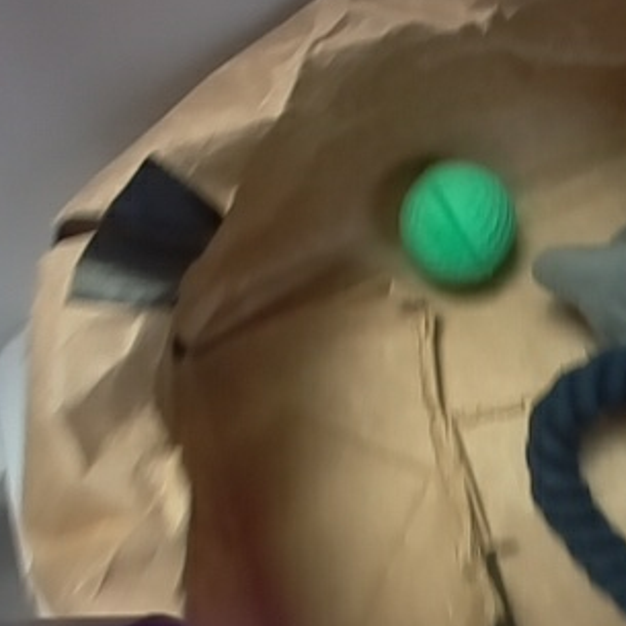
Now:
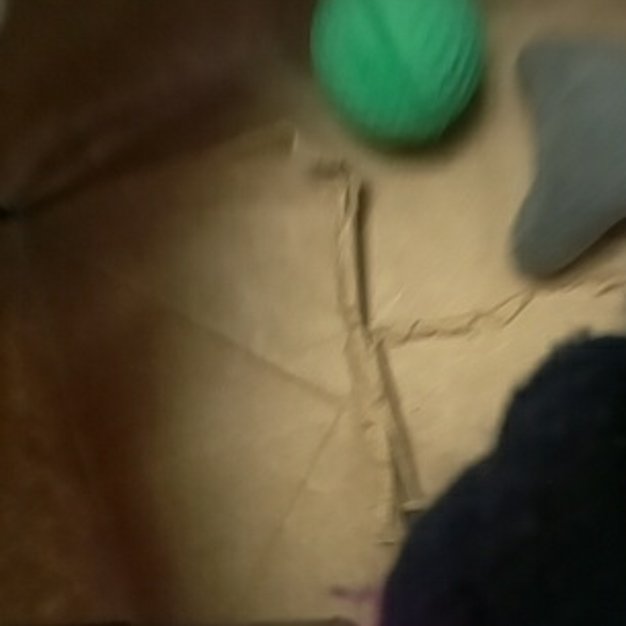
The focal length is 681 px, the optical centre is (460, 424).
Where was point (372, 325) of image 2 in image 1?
[449, 413]
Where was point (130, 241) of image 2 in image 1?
[271, 367]
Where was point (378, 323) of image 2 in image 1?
[453, 411]
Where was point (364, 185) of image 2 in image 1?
[438, 315]
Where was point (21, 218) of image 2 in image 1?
[192, 356]
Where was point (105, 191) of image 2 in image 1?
[254, 334]
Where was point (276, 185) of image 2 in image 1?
[375, 321]
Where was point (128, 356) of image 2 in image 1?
[268, 449]
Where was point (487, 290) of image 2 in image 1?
[530, 382]
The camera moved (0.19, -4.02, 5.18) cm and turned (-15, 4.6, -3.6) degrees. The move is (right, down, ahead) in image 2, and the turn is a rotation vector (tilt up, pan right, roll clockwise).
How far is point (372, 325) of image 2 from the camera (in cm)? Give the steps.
Match in image 1: (449, 413)
Lens distortion: small
Without the rotation = (449, 413) rotated by (15, -4.6, 3.6) degrees = (399, 227)
Disparity in y = 227 − 325 = -98 px
Pixels from centre = 227 − 424 = -197 px
Depth = (focal length × move down − pixels from centre × move ahead) / disparity = (681 × (-4.02) − (-197) × 5.18) / (-98) = (-2737.62 − (-1020.46)) / (-98) = -1717.16 / (-98) = 17.5 cm
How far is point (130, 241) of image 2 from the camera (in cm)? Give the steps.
Match in image 1: (271, 367)
Lens distortion: too large to triangulate
Depth by eye ≈ 17.5 cm
